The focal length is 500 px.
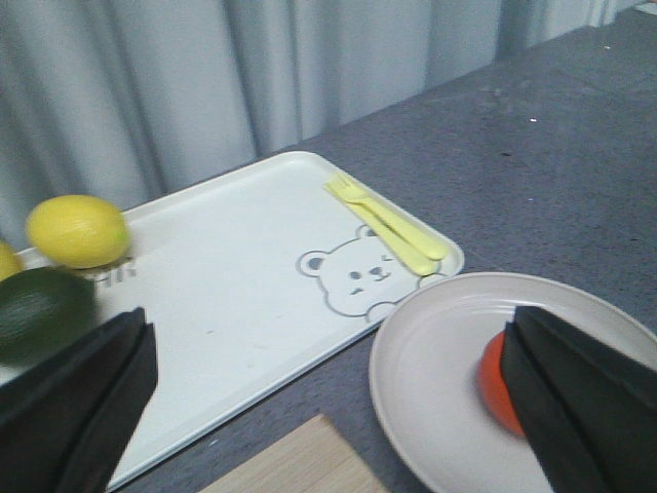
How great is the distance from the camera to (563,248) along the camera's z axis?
0.452 m

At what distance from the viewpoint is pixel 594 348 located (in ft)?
0.254

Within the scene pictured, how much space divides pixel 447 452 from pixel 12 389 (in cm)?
28.4

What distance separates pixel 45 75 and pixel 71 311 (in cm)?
22.3

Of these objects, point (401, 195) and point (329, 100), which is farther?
point (329, 100)

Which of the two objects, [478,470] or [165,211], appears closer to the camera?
[478,470]

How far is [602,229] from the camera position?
1.540ft

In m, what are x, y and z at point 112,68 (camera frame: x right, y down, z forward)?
(-0.205, -0.146, 0.478)

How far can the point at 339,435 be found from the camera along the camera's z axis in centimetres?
29.8

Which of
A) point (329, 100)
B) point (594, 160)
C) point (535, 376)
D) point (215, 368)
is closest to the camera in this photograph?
point (535, 376)

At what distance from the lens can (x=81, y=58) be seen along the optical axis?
1.440ft

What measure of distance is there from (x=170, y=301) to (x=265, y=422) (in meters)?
0.142

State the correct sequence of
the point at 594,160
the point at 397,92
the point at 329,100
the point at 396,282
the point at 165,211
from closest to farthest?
the point at 396,282 < the point at 165,211 < the point at 594,160 < the point at 329,100 < the point at 397,92

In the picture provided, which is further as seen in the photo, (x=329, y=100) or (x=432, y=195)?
(x=329, y=100)

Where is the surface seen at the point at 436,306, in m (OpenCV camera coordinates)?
(0.081, 0.062, 0.379)

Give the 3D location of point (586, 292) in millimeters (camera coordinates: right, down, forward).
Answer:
(206, 55, 407)

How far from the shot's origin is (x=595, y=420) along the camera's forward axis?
7.3cm

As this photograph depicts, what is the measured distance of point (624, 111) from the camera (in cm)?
66.6

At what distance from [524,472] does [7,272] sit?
380 mm

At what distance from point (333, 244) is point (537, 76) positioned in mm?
505

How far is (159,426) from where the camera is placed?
0.325 meters

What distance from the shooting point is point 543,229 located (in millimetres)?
474
